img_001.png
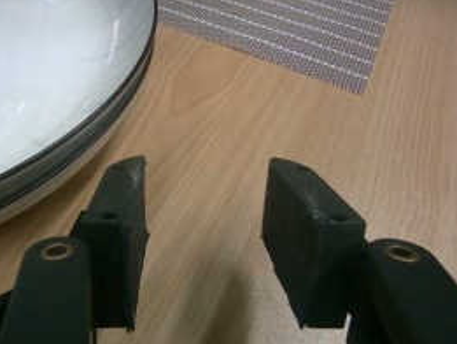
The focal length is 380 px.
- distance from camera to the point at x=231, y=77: 17.4 cm.
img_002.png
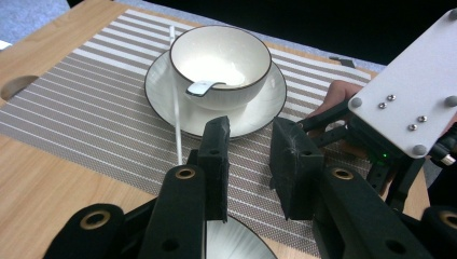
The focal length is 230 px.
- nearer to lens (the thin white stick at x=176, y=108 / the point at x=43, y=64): The thin white stick at x=176, y=108.
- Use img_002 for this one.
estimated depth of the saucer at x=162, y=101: 28.6 cm.
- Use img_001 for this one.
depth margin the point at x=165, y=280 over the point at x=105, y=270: 4.3 cm.
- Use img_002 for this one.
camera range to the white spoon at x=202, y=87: 21.0 cm.
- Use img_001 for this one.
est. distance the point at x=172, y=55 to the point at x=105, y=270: 13.1 cm.
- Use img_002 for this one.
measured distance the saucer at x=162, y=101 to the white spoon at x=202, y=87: 9.6 cm.
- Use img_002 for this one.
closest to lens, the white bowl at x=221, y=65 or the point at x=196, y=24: The white bowl at x=221, y=65.
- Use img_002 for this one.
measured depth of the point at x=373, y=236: 4.9 cm.
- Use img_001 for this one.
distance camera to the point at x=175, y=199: 13.0 cm.
